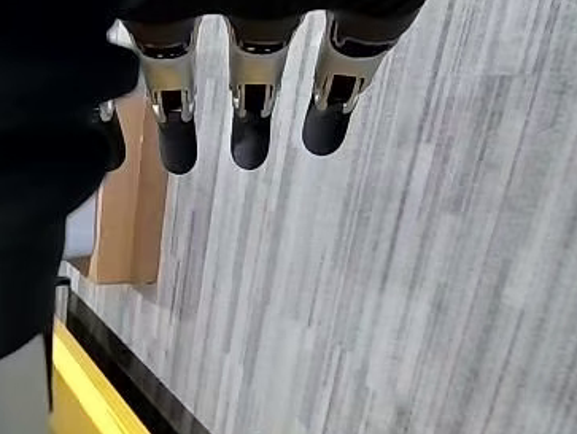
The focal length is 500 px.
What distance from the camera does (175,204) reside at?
43.57 inches

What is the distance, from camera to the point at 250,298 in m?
0.939

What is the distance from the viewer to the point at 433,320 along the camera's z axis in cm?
68.5

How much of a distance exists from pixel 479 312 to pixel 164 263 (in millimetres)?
729

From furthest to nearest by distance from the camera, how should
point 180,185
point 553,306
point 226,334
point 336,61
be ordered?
point 180,185 > point 226,334 > point 553,306 > point 336,61

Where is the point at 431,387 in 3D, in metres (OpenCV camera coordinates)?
(0.186, 0.226, 0.690)

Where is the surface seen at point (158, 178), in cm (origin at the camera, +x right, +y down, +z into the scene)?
(-29.8, -8.8, 111.8)

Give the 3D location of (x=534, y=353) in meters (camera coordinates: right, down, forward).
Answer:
(0.273, 0.155, 0.603)

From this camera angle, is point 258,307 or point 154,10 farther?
point 258,307

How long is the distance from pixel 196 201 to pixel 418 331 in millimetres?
540

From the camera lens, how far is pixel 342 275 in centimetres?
78.6

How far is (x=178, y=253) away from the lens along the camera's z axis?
110.5 centimetres

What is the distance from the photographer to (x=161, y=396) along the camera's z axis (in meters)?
1.188

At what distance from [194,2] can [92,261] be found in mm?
1113

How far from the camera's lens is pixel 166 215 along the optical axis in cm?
114.0

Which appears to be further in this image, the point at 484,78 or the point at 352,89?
the point at 484,78

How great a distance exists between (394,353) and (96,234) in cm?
70.0

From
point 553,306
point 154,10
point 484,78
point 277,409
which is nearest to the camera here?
point 154,10

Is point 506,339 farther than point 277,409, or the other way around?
point 277,409

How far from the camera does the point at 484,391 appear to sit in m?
0.643

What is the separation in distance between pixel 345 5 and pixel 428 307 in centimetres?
64.3

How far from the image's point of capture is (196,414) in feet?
3.557

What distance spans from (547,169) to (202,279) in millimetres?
673
